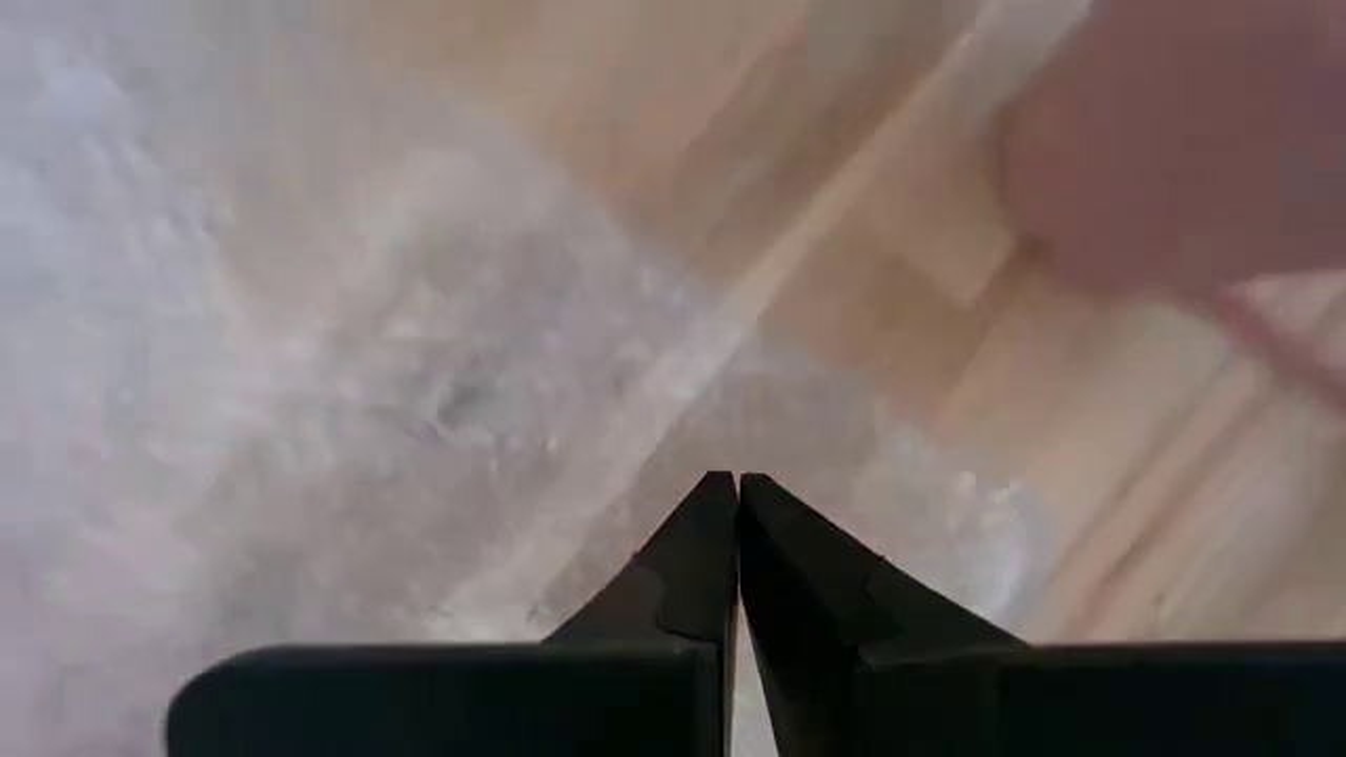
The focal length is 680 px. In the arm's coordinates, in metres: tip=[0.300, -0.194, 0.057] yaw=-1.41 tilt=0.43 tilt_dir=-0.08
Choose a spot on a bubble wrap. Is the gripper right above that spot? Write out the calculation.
Bubble wrap: at (634, 400)
Where the gripper would land: (688, 476)
Gap right in the image ≈ -0.015 m
Gap up in the image ≈ 0.021 m
Image right, in the arm's axes = (cos(yaw), sin(yaw)) = (cos(-1.41), sin(-1.41)) = (0.160, -0.987)
Image up, in the arm's axes = (-sin(yaw), cos(yaw)) = (0.987, 0.160)
Move = gap right × image right + gap up × image up = -0.015 × (0.160, -0.987) + 0.021 × (0.987, 0.160) = (0.018, 0.018) m
Goal = tip + move = (0.300, -0.194) + (0.018, 0.018) = (0.318, -0.176) m
Length of the move = √(0.018² + 0.018²) = 0.025 m
Lined up (within 0.02 m)? 0.025 ≥ 0.02, so no
